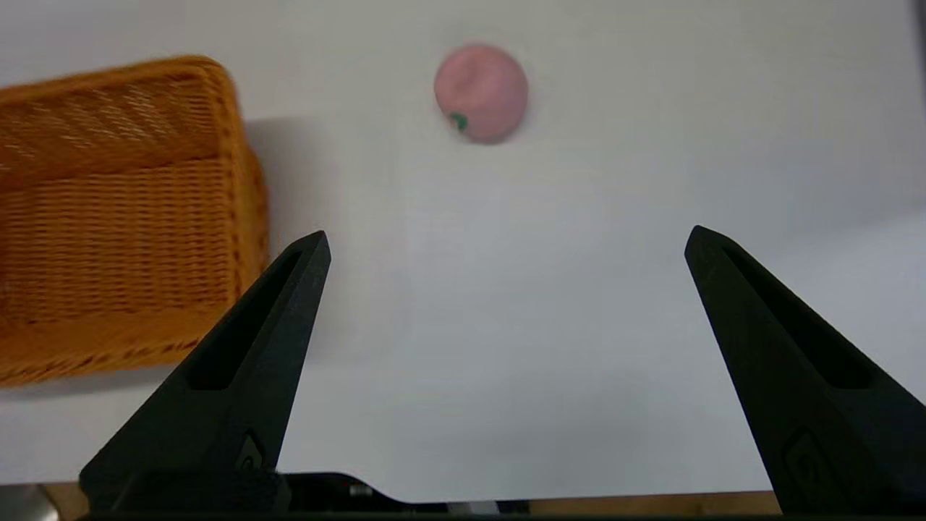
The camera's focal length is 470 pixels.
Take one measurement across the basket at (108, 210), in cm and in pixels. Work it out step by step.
Actual size ~ 19.3 cm
Edges: (101, 71), (144, 366)
Apparent size = sqrt((144 - 101)**2 + (366 - 71)**2) = 298 px
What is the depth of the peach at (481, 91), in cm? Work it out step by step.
Actual size ~ 7.3 cm
Edges: (444, 59), (520, 124)
Apparent size = sqrt((520 - 444)**2 + (124 - 59)**2) = 100 px
Distance from the camera = focal length * actual size / apparent size = 470 * 7.3 / 100 = 34.3 cm
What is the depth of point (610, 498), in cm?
32.7
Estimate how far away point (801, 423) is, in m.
0.080
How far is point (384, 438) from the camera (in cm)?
34.8
